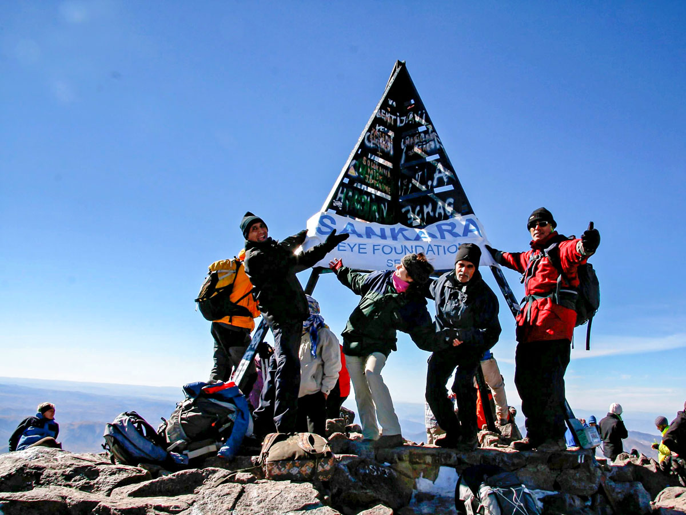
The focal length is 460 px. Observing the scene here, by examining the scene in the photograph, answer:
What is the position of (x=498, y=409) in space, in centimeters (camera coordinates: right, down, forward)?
(198, 193, 581)

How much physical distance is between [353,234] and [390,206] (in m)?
1.39

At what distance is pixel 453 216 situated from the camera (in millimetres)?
7832

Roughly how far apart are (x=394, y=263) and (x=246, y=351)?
277 centimetres

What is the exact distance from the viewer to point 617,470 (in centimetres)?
468

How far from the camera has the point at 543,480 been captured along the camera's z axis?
3.87m

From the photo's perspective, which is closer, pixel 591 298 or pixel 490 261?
pixel 591 298

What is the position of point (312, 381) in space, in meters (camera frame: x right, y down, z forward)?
(-0.29, 1.19, 4.35)

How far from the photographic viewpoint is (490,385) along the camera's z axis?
19.2 feet

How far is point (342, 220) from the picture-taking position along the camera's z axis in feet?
23.8

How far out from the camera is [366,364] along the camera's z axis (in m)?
4.57

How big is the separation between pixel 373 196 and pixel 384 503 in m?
5.46

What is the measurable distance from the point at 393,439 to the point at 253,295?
75.3 inches

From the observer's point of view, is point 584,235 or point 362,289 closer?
point 584,235

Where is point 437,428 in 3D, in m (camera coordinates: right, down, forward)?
(1.26, 2.28, 6.09)

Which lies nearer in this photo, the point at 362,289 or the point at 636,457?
the point at 362,289

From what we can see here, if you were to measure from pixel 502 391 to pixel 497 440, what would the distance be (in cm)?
93

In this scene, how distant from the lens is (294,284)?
4137 mm

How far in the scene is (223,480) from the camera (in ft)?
10.5

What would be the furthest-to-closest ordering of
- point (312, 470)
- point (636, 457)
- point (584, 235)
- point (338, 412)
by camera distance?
point (636, 457) > point (338, 412) > point (584, 235) > point (312, 470)

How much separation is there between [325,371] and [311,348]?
0.26 metres

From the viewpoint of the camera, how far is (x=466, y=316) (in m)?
4.42

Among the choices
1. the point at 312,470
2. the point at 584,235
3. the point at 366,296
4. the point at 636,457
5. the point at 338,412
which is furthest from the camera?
the point at 636,457
